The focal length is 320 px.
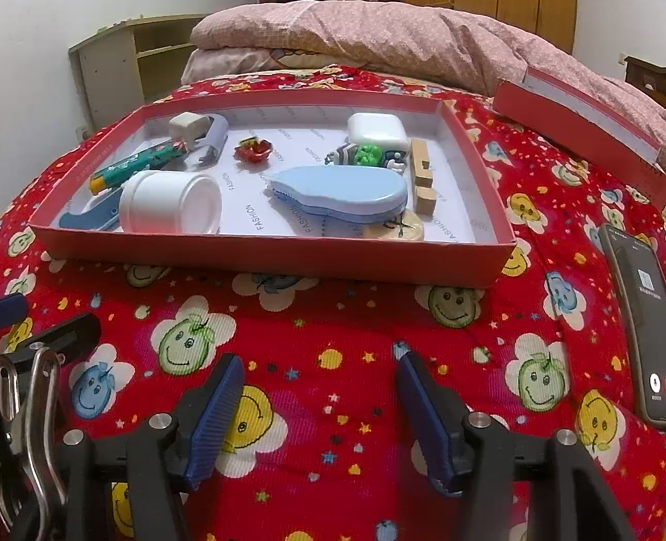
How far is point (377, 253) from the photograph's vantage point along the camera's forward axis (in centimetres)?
12.7

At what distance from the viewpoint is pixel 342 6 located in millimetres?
630

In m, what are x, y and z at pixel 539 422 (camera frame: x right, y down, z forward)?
(0.088, 0.063, 0.101)

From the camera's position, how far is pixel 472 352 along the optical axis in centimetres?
12.6

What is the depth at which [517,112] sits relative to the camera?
325 millimetres

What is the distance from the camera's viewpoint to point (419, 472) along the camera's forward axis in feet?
0.311

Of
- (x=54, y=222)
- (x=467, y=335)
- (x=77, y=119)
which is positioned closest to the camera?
(x=467, y=335)

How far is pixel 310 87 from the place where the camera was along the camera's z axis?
0.401m

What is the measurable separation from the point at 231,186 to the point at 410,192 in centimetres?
11.4

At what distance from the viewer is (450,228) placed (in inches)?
6.73

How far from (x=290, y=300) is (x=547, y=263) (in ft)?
0.485

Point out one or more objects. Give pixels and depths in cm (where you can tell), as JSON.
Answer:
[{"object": "pink quilt", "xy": [373, 39], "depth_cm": 58.1}, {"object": "red tray lid", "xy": [579, 132]}, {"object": "shallow red tray", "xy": [270, 253], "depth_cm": 13.1}, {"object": "phone", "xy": [651, 322]}, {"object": "green lighter", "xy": [137, 165], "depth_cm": 18.6}, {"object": "red bedspread", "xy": [322, 322], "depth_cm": 13.5}]

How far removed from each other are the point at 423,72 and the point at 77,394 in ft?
2.578

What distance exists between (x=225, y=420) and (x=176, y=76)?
79.00 inches

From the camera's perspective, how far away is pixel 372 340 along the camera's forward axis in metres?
0.130

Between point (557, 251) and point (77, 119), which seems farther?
point (77, 119)

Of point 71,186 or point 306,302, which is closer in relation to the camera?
point 306,302

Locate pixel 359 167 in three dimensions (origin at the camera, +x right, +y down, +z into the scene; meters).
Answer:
(0.015, -0.057, 0.168)
